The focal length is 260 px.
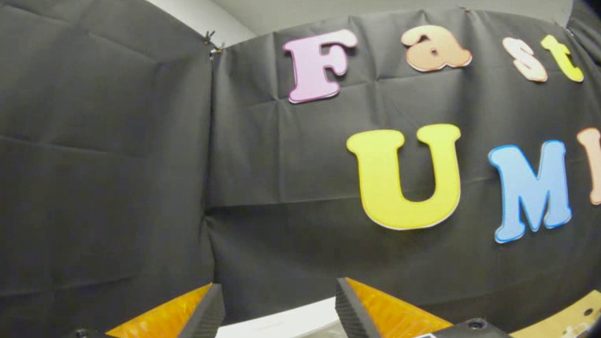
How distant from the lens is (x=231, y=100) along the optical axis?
3.434 feet

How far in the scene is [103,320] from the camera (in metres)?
0.407

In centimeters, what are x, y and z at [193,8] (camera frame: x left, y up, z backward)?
(97.6, 179.5, -180.7)

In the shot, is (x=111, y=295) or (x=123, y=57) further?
(x=123, y=57)

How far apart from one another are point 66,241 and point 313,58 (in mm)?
1102

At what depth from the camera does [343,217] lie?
2.426 ft

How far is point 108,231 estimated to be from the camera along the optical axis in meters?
0.525

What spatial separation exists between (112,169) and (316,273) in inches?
28.03

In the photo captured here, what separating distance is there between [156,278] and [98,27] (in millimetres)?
978

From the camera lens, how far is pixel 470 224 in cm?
59.8

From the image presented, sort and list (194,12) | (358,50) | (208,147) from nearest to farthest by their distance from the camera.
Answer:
1. (358,50)
2. (208,147)
3. (194,12)

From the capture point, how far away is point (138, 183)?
658 millimetres

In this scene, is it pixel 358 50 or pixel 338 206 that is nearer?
pixel 338 206

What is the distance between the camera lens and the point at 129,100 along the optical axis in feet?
2.154

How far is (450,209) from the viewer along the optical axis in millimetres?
623

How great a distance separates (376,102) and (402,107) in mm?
91

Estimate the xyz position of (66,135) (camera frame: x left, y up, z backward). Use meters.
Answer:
(0.600, 0.105, -0.436)

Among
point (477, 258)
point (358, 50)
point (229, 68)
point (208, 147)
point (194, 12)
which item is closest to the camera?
point (477, 258)

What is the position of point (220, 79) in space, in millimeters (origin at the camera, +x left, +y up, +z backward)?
(382, 502, -1112)

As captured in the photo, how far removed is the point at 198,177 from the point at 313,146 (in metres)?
0.466

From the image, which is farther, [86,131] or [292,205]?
[292,205]

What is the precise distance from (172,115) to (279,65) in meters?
0.507

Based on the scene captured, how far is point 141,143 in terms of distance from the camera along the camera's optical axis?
2.269 feet
